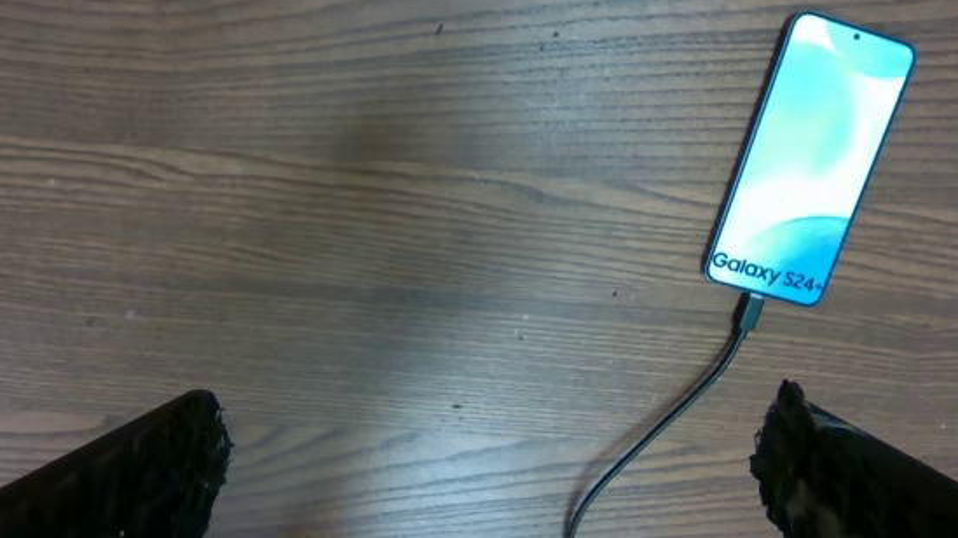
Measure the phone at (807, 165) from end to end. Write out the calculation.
True size ≈ 15.6 cm
Endpoints: (763, 293), (857, 26)
Apparent size = √((857 − 763)² + (293 − 26)²) = 283 px
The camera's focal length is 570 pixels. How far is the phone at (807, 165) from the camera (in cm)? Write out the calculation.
Distance = focal length × true size ÷ apparent size = 570 × 15.6 ÷ 283 = 31.4 cm
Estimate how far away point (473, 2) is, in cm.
30.2
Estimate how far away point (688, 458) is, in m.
0.36
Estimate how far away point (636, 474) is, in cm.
36.2
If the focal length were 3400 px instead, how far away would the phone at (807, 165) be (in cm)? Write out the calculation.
Distance = focal length × true size ÷ apparent size = 3400 × 15.6 ÷ 283 = 187.4 cm
